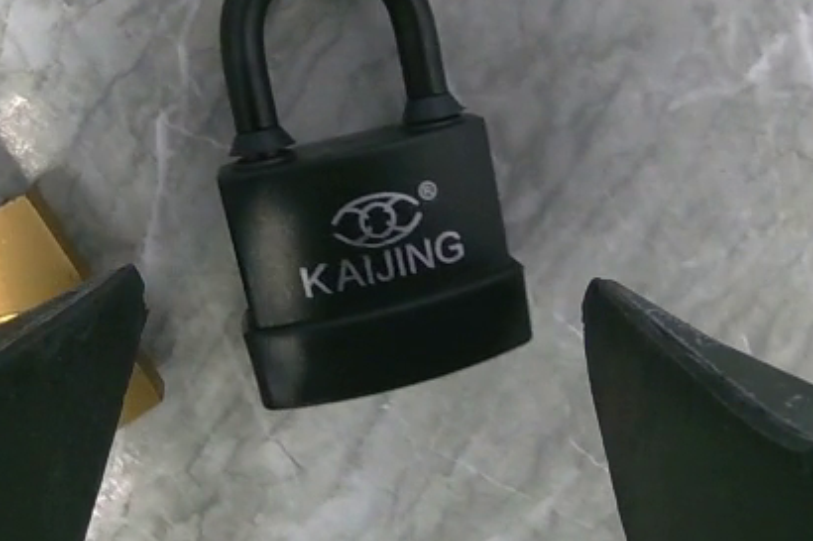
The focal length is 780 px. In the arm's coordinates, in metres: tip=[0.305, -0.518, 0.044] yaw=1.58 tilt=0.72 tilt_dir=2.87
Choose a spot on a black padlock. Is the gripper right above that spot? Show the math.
Black padlock: pixel (379, 270)
Going straight down, the gripper lands at: (361, 293)
Error right in the image ≈ 0.003 m
Error up in the image ≈ 0.005 m
Image right, in the arm's axes = (cos(yaw), sin(yaw)) = (cos(1.58), sin(1.58)) = (-0.009, 1.000)
Image up, in the arm's axes = (-sin(yaw), cos(yaw)) = (-1.000, -0.009)
Move = error right × image right + error up × image up = 0.003 × (-0.009, 1.000) + 0.005 × (-1.000, -0.009) = (-0.005, 0.003) m
Goal = tip + move = (0.305, -0.518) + (-0.005, 0.003) = (0.300, -0.515) m
Length of the move = √((-0.005)² + 0.003²) = 0.006 m
Lined up (within 0.02 m)? 0.006 < 0.02, so yes
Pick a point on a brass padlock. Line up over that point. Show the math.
Brass padlock: pixel (8, 260)
Going straight down, the gripper lands at: (361, 293)
Error right in the image ≈ -0.065 m
Error up in the image ≈ 0.007 m
Image right, in the arm's axes = (cos(yaw), sin(yaw)) = (cos(1.58), sin(1.58)) = (-0.009, 1.000)
Image up, in the arm's axes = (-sin(yaw), cos(yaw)) = (-1.000, -0.009)
Move = error right × image right + error up × image up = -0.065 × (-0.009, 1.000) + 0.007 × (-1.000, -0.009) = (-0.006, -0.065) m
Goal = tip + move = (0.305, -0.518) + (-0.006, -0.065) = (0.299, -0.583) m
Length of the move = √((-0.006)² + (-0.065)²) = 0.065 m
Lined up before moving (within 0.02 m)? 0.065 ≥ 0.02, so no
